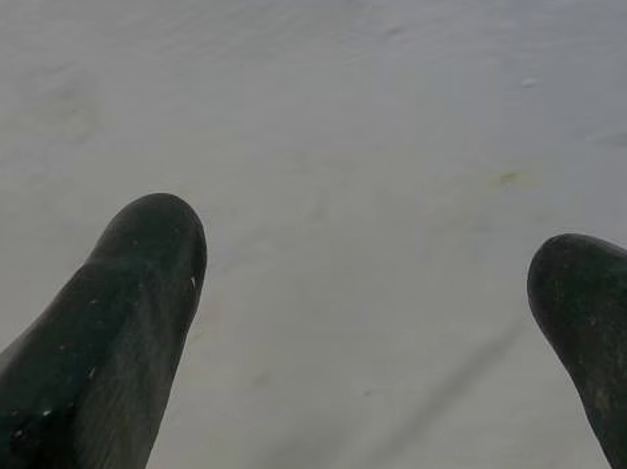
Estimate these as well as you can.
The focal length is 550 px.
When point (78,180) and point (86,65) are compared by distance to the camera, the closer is point (86,65).
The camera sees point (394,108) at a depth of 27 centimeters.
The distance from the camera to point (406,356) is 42 centimeters.
